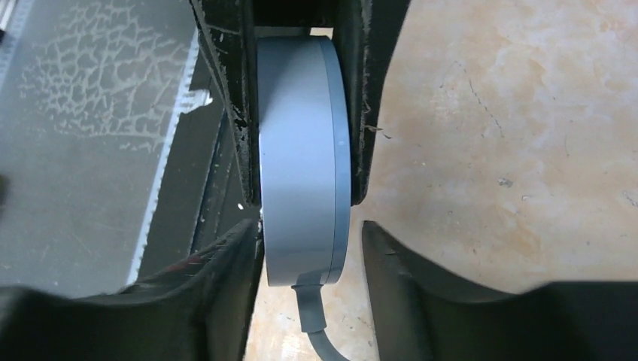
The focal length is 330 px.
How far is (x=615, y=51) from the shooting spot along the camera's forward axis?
0.205 meters

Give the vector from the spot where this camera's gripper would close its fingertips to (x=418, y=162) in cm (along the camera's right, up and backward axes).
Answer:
(7.5, 3.5, -8.4)

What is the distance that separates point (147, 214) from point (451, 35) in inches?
12.01

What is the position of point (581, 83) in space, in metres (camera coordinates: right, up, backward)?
(0.169, 0.064, -0.207)

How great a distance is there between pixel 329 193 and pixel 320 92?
31 millimetres

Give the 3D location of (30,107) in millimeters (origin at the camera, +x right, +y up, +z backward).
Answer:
(-381, 100, -424)

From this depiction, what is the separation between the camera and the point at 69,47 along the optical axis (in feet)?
1.393

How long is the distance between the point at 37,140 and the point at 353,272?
0.427 metres

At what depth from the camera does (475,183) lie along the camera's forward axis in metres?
0.216

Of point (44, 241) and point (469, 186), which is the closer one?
point (469, 186)

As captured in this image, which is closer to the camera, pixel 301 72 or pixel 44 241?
pixel 301 72

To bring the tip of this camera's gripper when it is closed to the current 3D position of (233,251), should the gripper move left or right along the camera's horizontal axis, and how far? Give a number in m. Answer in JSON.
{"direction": "left", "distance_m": 0.024}

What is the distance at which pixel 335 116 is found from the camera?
0.096 metres

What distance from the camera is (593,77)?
0.206 metres

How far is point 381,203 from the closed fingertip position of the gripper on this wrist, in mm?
100

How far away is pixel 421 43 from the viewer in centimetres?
25.4

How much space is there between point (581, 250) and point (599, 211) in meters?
0.025

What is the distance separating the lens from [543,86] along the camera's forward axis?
0.705 ft

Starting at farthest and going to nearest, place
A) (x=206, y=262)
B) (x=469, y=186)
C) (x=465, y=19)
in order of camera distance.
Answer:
(x=465, y=19)
(x=469, y=186)
(x=206, y=262)

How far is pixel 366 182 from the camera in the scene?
109 millimetres

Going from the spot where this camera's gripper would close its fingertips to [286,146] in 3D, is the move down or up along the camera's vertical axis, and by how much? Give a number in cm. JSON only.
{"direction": "up", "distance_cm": 3.1}

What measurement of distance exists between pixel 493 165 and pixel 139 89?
1.161 feet

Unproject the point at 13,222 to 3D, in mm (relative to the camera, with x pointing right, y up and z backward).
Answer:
(-359, -47, -378)

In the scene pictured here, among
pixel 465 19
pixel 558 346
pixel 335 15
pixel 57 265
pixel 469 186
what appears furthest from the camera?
pixel 57 265

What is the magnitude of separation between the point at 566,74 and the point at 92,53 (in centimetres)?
49.5

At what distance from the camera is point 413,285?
7.7 centimetres
